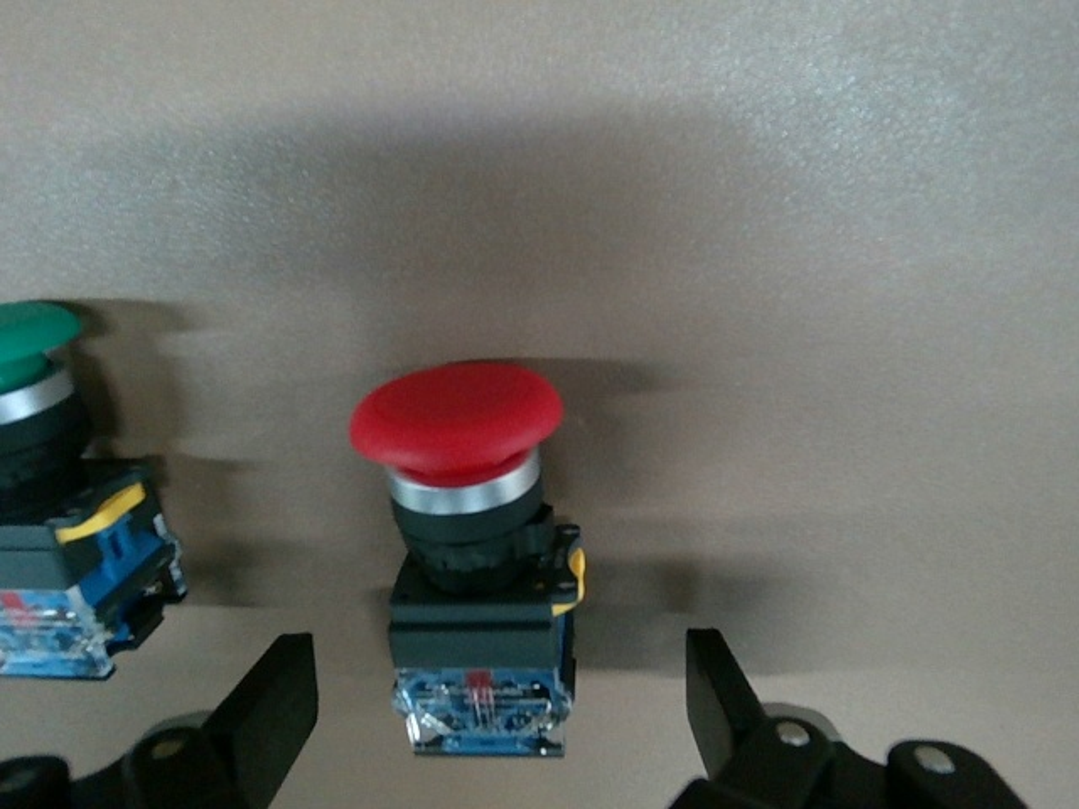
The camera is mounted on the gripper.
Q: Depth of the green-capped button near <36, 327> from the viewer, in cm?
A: 13.1 cm
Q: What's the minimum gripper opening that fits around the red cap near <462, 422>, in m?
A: 0.040 m
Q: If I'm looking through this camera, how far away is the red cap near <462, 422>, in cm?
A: 11.8 cm
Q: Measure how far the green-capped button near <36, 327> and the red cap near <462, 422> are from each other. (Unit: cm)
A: 9.1 cm
